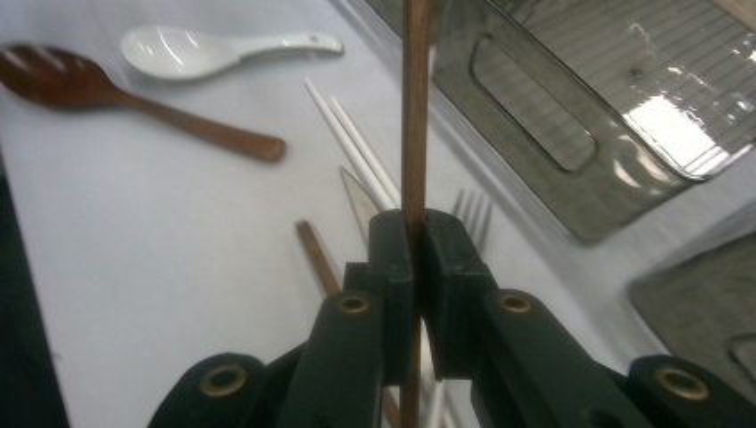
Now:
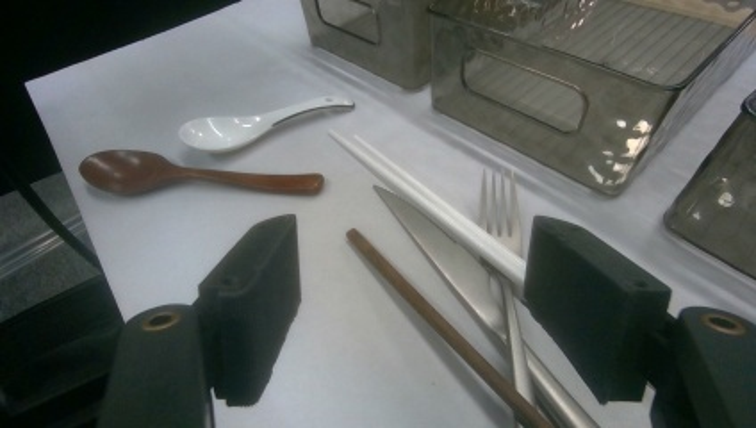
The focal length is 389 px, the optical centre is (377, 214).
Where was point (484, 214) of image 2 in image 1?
hidden
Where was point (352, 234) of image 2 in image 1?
[302, 228]
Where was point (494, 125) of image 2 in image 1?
[491, 128]
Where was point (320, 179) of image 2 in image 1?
[281, 145]
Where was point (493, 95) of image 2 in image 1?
[499, 97]
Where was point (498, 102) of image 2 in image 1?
[502, 107]
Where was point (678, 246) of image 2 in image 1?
[632, 319]
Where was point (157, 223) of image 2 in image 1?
[85, 156]
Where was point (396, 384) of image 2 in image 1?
hidden
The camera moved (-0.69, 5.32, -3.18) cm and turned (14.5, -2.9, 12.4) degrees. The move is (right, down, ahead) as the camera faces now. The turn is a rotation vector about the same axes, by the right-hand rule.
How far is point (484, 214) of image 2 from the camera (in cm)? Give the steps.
In image 1: hidden, so can't triangulate
Depth by eye ≈ 23.3 cm
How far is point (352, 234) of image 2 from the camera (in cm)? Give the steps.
In image 1: (302, 228)
Lens distortion: small
With the camera's turn undone = (302, 228) rotated by (-14.5, 2.9, -12.4) degrees = (335, 343)
Shift in y = 343 − 234 = 109 px
Pixels from centre = 343 − 214 = 129 px
Depth = (focal length × move down − pixels from centre × move ahead) ÷ shift = (389 × 5.32 − 129 × (-3.18)) ÷ 109 = (2069.48 − (-410.22)) ÷ 109 = 2479.7 ÷ 109 = 22.7 cm
